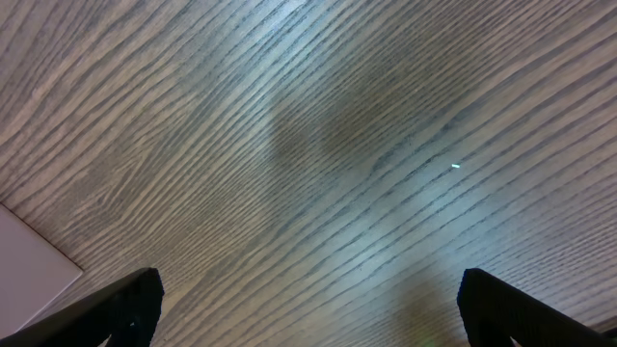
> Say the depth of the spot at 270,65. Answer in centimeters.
I'd estimate 17.6 centimeters.
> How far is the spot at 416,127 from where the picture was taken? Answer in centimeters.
Around 18.1 centimeters.
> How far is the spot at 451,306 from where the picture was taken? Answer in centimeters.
22.6 centimeters, roughly.
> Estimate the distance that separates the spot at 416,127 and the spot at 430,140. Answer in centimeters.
It comes to 1.1 centimeters.
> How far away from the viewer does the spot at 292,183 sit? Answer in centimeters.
20.2 centimeters or so.
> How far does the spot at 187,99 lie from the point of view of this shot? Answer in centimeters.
Around 18.8 centimeters.
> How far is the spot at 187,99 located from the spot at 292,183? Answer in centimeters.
8.2 centimeters
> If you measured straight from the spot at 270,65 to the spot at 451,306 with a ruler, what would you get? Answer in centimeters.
It comes to 20.8 centimeters.
